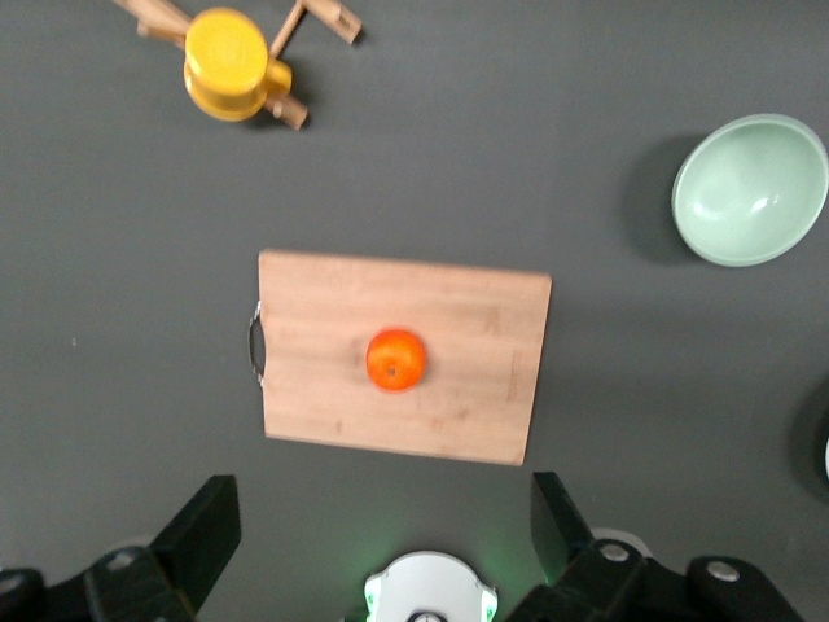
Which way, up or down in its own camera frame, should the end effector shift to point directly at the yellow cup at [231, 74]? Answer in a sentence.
Per the wrist feed, pointing the jaws at the yellow cup at [231, 74] needs a move up.
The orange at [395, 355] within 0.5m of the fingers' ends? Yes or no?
Yes
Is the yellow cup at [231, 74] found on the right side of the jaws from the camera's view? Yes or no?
No
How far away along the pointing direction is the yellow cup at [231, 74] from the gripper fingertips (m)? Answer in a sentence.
The along-axis distance from the fingertips to the yellow cup at [231, 74] works out to 0.287m.
